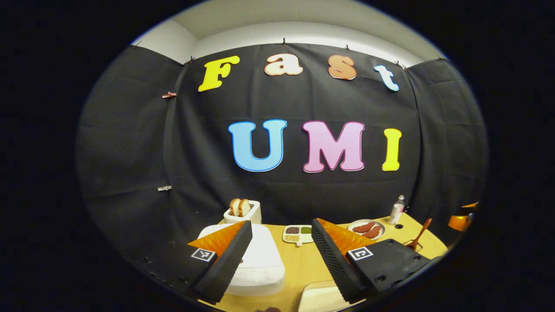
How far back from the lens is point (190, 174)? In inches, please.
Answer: 31.1 in.
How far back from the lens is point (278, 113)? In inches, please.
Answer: 28.9 in.
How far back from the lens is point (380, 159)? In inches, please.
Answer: 25.6 in.
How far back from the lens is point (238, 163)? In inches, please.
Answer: 30.6 in.
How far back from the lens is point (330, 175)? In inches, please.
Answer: 28.0 in.
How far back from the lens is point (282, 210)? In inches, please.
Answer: 29.5 in.
